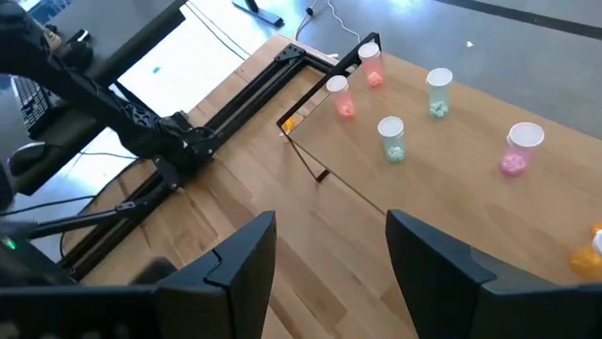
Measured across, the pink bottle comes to 2.3 cm.
